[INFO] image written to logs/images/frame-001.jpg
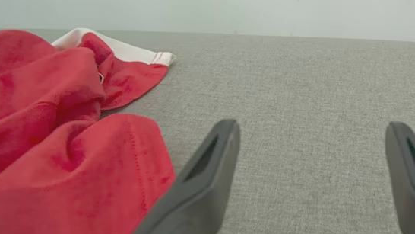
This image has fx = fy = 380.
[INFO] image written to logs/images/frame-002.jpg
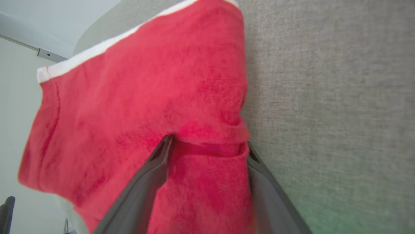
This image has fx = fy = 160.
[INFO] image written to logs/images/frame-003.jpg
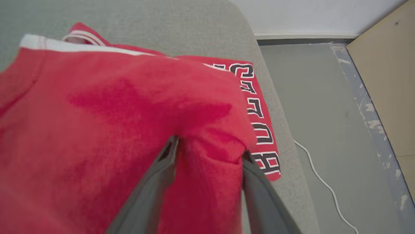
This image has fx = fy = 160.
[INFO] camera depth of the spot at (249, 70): 9.9 inches
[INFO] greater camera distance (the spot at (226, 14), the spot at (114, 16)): The spot at (226, 14)
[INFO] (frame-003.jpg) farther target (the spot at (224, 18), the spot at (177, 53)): The spot at (224, 18)
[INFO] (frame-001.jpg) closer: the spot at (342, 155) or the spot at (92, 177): The spot at (92, 177)
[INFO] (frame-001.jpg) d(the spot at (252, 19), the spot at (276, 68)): 12.1 inches
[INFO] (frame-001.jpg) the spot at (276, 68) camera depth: 13.3 inches
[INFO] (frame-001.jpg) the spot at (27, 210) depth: 7.4 inches
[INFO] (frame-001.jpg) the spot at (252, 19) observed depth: 24.5 inches
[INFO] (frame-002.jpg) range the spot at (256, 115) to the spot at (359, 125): 2.1 inches
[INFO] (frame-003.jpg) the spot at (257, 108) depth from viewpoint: 9.0 inches
